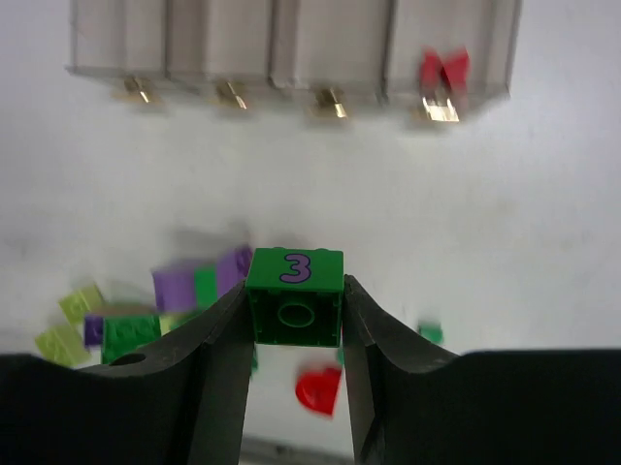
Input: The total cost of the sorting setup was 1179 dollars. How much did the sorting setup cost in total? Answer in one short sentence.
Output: The sorting setup cost 1179 dollars in total.
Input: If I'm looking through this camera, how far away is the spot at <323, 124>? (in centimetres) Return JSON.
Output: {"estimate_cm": 32.4}
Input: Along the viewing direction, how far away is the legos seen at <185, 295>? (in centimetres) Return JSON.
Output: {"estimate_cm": 31.4}
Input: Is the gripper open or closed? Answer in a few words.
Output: Closed around an object
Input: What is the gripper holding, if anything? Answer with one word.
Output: Block
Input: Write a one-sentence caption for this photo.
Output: A black gripper holds a green block marked with a purple 3 above a pale surface with scattered colourful blocks and a row of bins.
